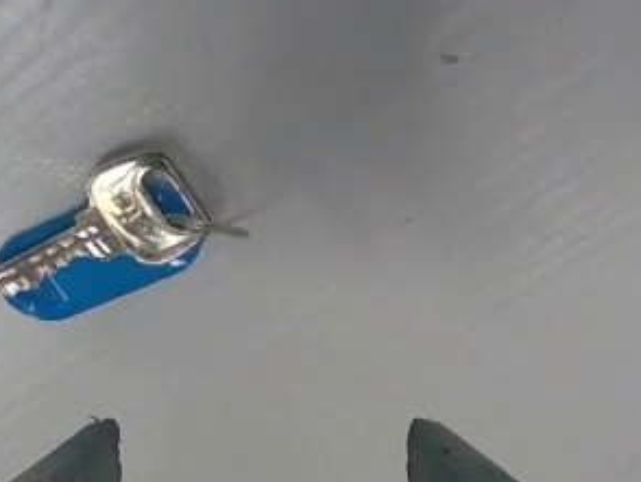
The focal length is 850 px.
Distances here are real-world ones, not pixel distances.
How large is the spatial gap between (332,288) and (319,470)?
6.1 centimetres

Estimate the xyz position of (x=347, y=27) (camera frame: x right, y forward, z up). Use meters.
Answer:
(0.005, 0.160, 0.038)

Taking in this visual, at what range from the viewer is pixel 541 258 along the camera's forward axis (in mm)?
191

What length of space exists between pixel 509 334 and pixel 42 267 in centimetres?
10.8

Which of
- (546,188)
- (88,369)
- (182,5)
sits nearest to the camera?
(182,5)

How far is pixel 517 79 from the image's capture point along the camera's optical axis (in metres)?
0.17

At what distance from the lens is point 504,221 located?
0.18 metres

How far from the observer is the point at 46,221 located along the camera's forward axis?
7.00 inches

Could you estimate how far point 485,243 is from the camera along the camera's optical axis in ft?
0.62

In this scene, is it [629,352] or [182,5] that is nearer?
[182,5]

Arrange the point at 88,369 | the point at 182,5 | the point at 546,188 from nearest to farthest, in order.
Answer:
the point at 182,5, the point at 546,188, the point at 88,369

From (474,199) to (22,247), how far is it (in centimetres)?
9.7

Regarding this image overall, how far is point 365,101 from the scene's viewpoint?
0.17 metres

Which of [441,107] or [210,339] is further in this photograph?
[210,339]

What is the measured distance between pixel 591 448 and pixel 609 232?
0.07m

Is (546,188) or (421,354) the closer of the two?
(546,188)

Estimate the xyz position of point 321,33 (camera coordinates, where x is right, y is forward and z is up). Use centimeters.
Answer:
(0.0, 16.0, 3.7)

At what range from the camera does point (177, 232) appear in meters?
0.18

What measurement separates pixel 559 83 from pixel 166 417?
12.0 centimetres

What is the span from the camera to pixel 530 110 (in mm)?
171

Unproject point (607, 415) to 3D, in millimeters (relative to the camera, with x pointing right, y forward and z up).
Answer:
(74, 220, -45)

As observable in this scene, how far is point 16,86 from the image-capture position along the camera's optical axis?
16.1cm

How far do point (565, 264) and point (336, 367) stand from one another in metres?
0.06
